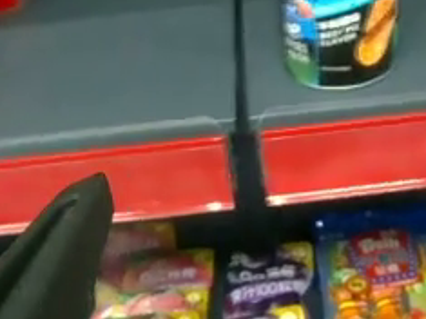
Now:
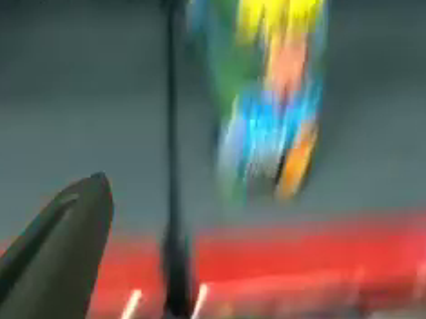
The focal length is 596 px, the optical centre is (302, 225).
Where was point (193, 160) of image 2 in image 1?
[262, 57]
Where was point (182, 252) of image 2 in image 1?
[252, 149]
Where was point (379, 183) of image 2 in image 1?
out of view
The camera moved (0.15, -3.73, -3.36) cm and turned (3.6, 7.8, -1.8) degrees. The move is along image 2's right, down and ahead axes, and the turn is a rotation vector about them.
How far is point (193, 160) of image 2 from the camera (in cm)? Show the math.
In image 1: (262, 57)
Lens distortion: small
Without the rotation = (262, 57) rotated by (-3.6, -7.8, 1.8) degrees = (185, 92)
Parallax in y = 92 - 160 = -68 px
Pixels from centre = 92 - 225 = -133 px
Depth = (focal length * move down - pixels from centre * move ahead) / parallax = (596 * (-3.73) - (-133) * (-3.36)) / (-68) = (-2223.08 - 446.88) / (-68) = -2669.96 / (-68) = 39.3 cm
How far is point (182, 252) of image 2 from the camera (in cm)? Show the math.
In image 1: (252, 149)
Lens distortion: small
Without the rotation = (252, 149) rotated by (-3.6, -7.8, 1.8) degrees = (171, 183)
Parallax in y = 183 - 252 = -69 px
Pixels from centre = 183 - 225 = -42 px
Depth = (focal length * move down - pixels from centre * move ahead) / parallax = (596 * (-3.73) - (-42) * (-3.36)) / (-69) = (-2223.08 - 141.12) / (-69) = -2364.2 / (-69) = 34.3 cm
